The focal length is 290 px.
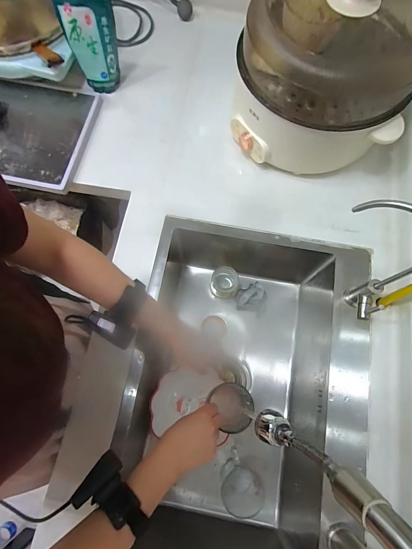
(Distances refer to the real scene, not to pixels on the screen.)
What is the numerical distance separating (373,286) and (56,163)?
70.9 cm

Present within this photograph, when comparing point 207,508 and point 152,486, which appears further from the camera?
point 207,508

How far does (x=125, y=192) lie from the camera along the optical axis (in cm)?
66.5

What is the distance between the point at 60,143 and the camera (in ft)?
2.216

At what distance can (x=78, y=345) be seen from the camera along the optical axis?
521 mm

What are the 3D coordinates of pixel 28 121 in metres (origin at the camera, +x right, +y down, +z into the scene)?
(-0.433, -0.372, 0.709)

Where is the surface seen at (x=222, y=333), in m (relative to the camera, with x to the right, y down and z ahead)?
(0.043, 0.158, 0.750)

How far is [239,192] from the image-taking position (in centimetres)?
69.6

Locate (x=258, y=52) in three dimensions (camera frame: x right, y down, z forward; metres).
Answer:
(0.095, -0.405, 0.551)

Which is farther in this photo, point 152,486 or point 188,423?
point 188,423

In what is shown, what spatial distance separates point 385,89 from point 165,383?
27.65 inches

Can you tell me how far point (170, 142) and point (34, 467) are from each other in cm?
69.1

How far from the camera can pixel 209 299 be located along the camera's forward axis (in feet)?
2.567

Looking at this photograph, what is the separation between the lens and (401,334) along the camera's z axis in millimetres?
544

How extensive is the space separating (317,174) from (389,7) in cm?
33.8

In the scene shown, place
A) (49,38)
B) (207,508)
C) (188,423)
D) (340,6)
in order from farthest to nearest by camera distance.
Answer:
1. (49,38)
2. (207,508)
3. (340,6)
4. (188,423)

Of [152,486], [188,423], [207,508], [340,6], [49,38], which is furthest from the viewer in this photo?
[49,38]

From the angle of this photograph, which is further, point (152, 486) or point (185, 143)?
point (185, 143)

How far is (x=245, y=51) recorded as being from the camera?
58.6 centimetres

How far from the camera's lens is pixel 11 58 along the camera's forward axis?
66.9 cm

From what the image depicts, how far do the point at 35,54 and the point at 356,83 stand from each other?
676 mm

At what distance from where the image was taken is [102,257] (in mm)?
414

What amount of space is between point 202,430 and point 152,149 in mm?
607
